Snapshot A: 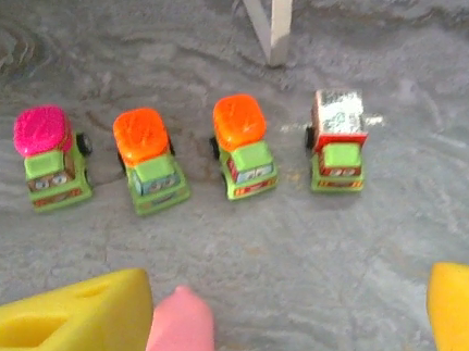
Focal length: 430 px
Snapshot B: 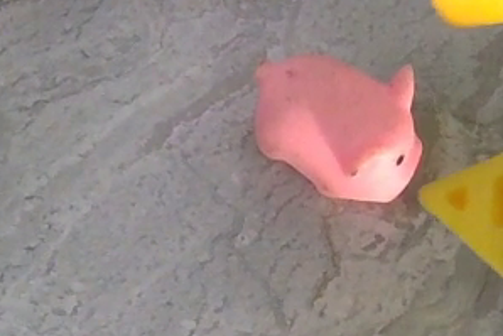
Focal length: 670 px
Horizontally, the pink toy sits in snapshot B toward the right.
